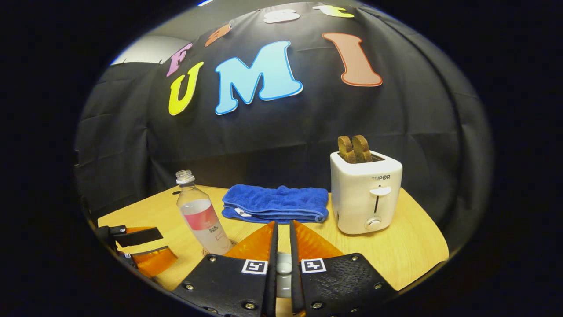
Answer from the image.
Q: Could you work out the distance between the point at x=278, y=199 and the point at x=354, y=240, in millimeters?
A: Estimated: 248 mm.
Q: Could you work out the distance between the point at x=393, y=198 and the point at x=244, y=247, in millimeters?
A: Estimated: 251 mm.
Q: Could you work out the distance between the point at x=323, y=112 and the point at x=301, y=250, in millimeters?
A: Estimated: 416 mm.
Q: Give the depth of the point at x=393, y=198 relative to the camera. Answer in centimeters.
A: Maybe 18.6 cm.
